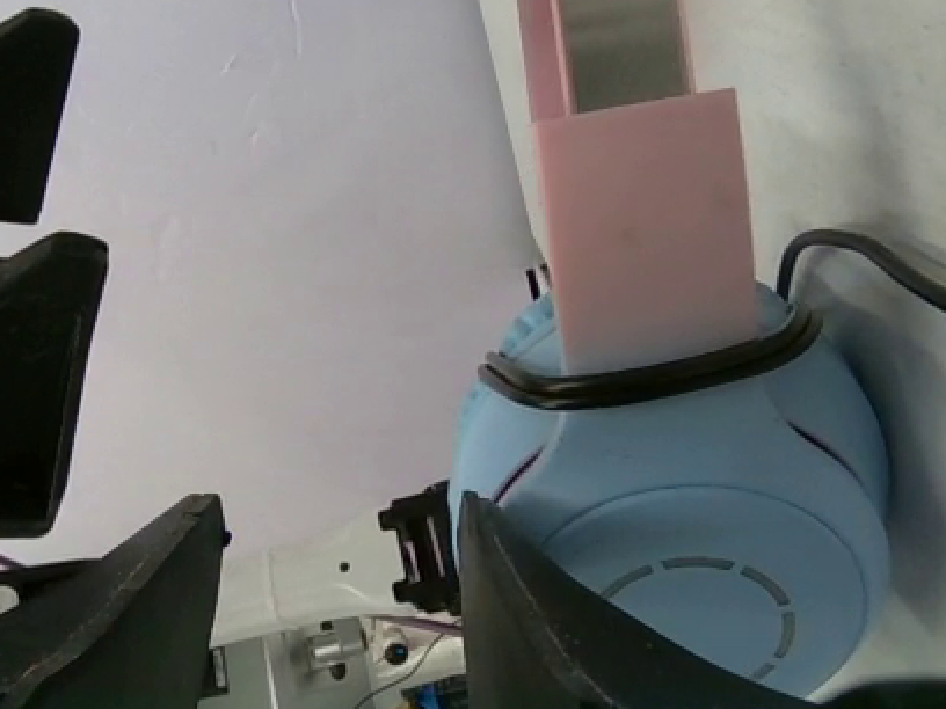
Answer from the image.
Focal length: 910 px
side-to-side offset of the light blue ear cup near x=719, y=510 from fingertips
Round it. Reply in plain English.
Estimate: 2 inches to the right.
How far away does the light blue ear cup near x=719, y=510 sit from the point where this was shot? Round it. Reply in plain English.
Depth: 5 inches.
